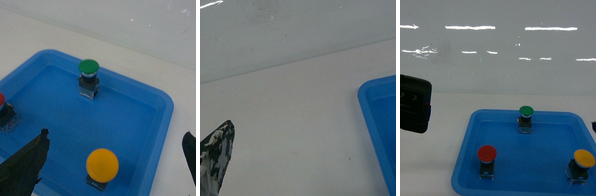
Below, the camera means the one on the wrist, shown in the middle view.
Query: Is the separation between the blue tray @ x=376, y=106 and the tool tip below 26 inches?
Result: Yes.
